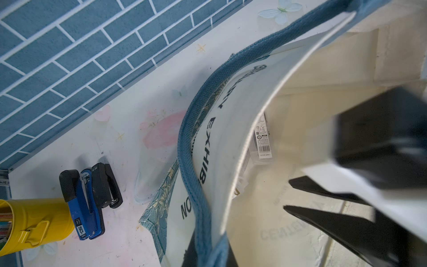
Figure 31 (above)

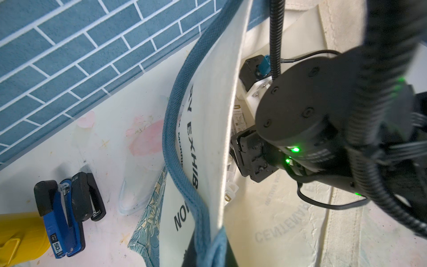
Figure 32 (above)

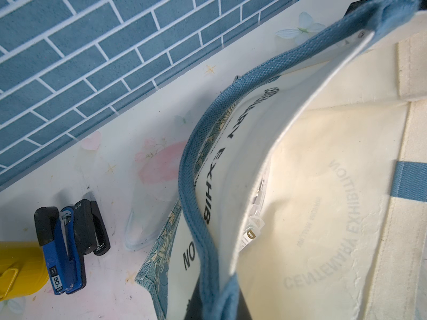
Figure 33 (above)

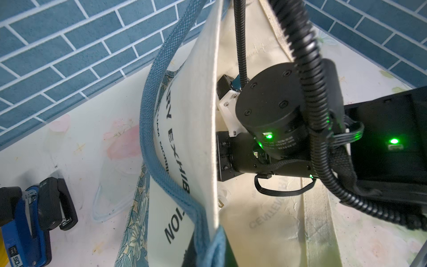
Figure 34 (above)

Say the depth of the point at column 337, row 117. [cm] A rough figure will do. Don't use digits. Eight centimetres.
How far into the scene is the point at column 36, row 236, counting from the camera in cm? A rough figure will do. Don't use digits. Twenty-eight centimetres.
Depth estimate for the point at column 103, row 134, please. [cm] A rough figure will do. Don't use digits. Thirty-eight centimetres.
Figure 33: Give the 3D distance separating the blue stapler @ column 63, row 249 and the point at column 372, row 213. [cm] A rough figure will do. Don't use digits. Forty-nine centimetres.
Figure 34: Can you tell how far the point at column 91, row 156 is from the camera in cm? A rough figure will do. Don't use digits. Thirty-six centimetres.
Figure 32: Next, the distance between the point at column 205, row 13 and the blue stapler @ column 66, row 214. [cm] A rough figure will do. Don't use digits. Sixty centimetres.
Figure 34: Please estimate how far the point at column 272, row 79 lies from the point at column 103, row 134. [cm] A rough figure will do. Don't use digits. Forty-one centimetres.
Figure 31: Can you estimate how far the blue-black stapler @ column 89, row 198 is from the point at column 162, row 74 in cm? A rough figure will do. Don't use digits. Thirty-five centimetres.
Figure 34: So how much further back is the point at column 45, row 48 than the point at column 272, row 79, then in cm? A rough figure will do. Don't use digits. Twenty-one centimetres.
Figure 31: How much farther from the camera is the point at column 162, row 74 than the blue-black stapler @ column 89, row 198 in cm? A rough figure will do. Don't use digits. Nine centimetres.
